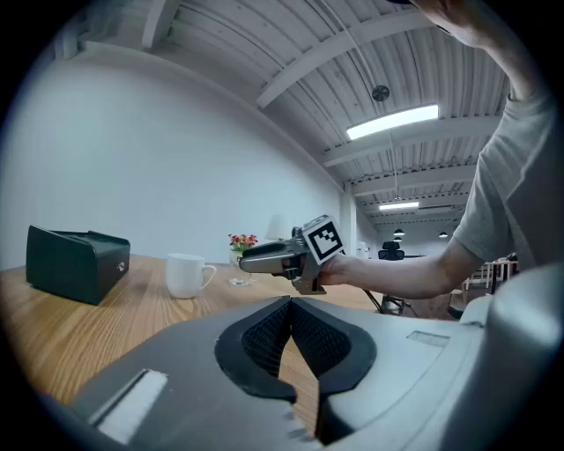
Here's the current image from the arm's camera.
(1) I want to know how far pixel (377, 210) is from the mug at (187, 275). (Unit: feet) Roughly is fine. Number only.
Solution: 17
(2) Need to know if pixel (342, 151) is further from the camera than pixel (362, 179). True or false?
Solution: false
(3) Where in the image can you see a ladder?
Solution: no ladder visible
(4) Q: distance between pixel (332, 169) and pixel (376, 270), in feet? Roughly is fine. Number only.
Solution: 10
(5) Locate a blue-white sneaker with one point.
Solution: no blue-white sneaker in view
